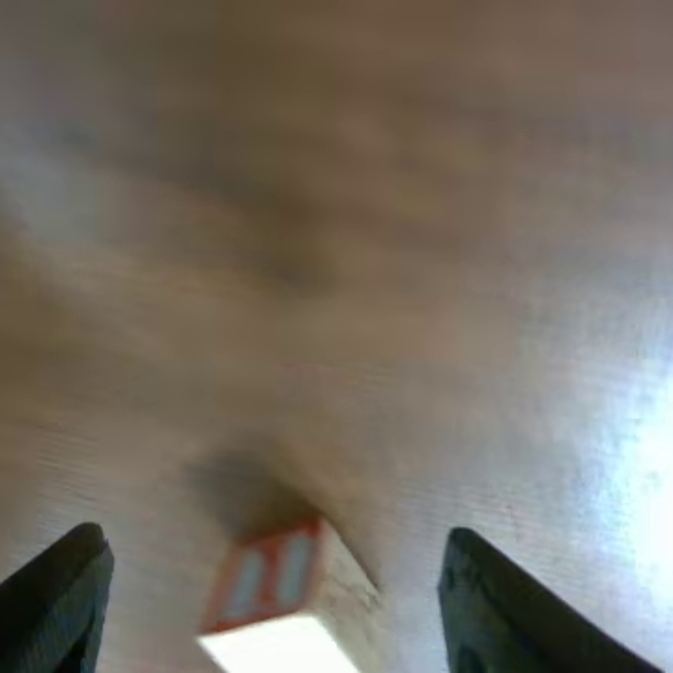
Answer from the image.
(1) Give the horizontal offset in the image from the fingertips to the orange-red-marked block. Give it in centimeters.
Solution: 0.2 to the right
(2) Along the gripper frame's vertical axis, how far is the orange-red-marked block from where the gripper points, in centimeters?
Solution: 3.8 down
(3) How much farther forward along the gripper's pointing direction is the orange-red-marked block than the fingertips, in centimeters?
Solution: 2.9
